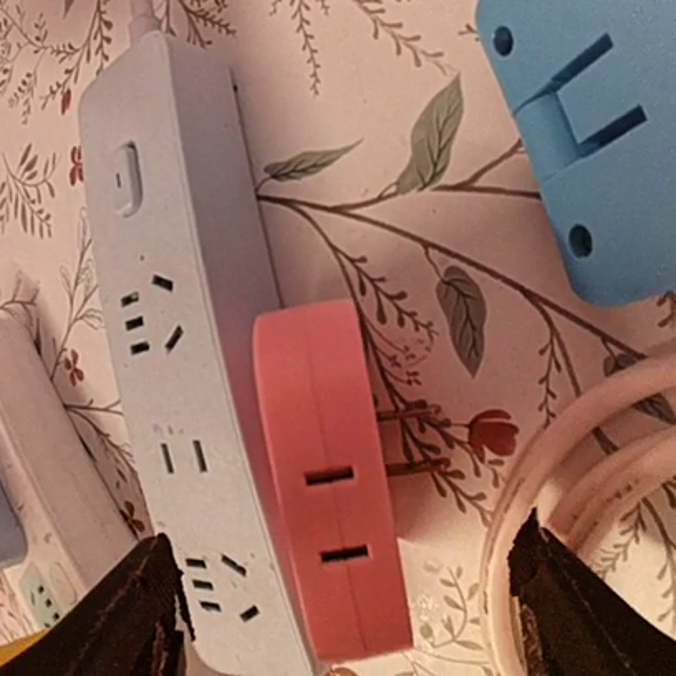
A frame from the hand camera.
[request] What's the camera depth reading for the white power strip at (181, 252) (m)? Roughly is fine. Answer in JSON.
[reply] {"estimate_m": 0.13}
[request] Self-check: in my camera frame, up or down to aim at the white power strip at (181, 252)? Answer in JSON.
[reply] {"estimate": "up"}
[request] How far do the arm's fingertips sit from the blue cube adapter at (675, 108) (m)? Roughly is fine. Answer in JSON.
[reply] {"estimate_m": 0.09}
